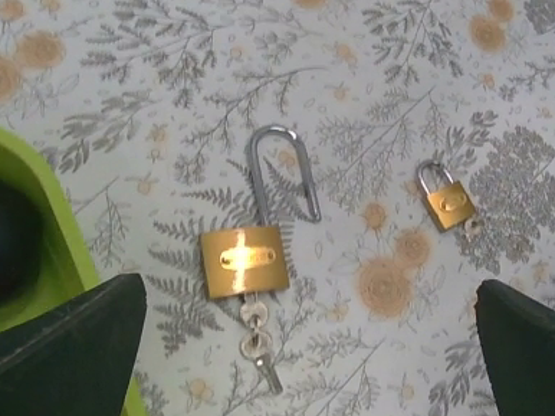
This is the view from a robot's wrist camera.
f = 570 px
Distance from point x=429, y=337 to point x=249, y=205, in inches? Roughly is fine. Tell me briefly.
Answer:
7 inches or so.
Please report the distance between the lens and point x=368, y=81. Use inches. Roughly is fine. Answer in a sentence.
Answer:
I'd say 19 inches.
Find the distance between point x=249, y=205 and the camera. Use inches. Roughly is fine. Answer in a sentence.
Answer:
It's about 16 inches away.
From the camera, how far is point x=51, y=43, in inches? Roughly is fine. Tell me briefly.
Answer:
Estimated at 16 inches.
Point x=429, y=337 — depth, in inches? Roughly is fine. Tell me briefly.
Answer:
About 16 inches from the camera.
